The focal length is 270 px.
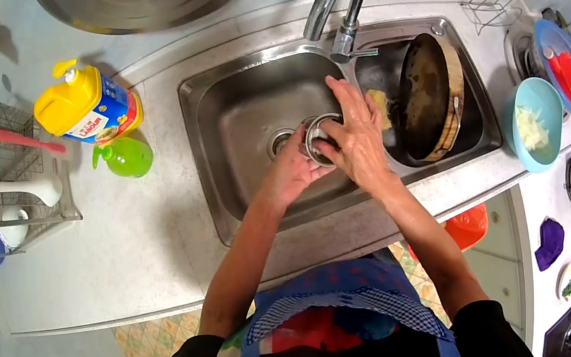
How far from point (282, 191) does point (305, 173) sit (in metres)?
0.058

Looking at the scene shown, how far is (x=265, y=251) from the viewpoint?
0.385 metres

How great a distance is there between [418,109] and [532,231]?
523 millimetres

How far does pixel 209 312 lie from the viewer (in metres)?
0.344

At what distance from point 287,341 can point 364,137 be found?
26.2 centimetres

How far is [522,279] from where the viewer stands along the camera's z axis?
58.1cm

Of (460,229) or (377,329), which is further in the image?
(460,229)

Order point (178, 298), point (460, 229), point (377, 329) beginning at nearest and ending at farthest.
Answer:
point (377, 329), point (178, 298), point (460, 229)

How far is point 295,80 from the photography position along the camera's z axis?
2.379 ft

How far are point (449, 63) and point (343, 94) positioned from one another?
28.3 cm

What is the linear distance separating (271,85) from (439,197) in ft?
1.734

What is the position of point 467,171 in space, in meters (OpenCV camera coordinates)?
(0.419, -0.024, 0.519)

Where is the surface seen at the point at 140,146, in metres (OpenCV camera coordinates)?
(-0.313, -0.072, 0.516)

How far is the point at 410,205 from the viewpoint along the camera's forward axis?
0.336m

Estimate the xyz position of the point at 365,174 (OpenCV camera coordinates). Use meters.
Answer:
(0.106, -0.005, 0.345)

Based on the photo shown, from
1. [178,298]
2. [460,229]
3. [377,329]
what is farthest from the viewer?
[460,229]

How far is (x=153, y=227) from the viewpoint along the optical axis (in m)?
0.546

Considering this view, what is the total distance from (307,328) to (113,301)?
1.913ft

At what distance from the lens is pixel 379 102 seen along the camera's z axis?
2.333 feet

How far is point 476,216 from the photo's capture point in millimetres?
634

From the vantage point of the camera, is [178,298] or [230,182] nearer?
[178,298]

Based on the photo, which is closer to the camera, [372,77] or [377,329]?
[377,329]

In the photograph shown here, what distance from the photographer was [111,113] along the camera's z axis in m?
0.461
